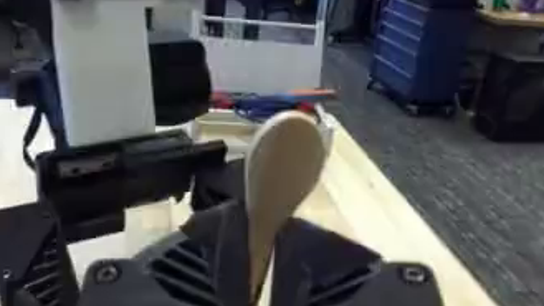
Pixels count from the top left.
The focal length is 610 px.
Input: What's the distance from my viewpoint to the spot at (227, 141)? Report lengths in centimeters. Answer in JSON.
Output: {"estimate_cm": 76.5}
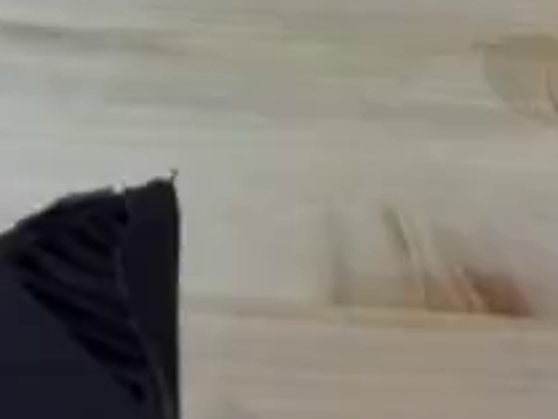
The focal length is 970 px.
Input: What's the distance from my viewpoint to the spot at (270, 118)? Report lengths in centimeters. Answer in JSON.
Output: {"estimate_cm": 40.3}
